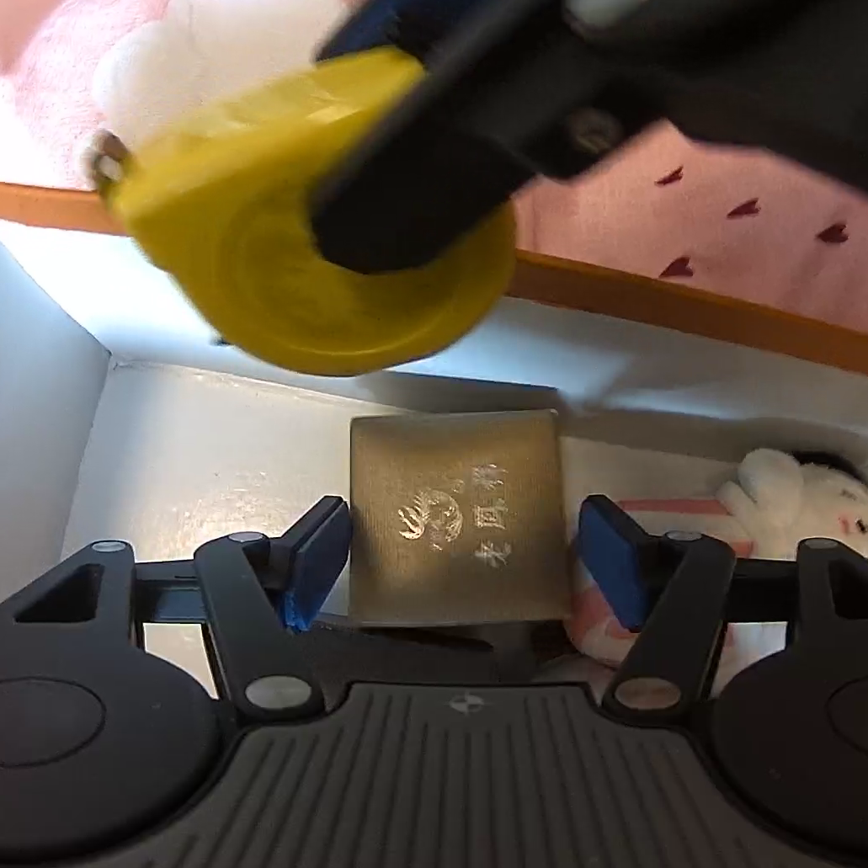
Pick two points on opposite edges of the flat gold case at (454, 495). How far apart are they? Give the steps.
Real size ≈ 4.8 cm
Edge pixels: (451, 413), (460, 623)
Size in the image = √((460 - 451)² + (623 - 413)²) = 210 px
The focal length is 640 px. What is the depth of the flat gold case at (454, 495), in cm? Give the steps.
Depth = focal length · real size / size in the image = 640 · 4.8 / 210 = 14.6 cm
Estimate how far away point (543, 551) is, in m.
0.140
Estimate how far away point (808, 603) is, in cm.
7.4
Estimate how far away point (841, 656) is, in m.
0.059
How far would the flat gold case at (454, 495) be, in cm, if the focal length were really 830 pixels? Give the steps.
Depth = focal length · real size / size in the image = 830 · 4.8 / 210 = 19.0 cm
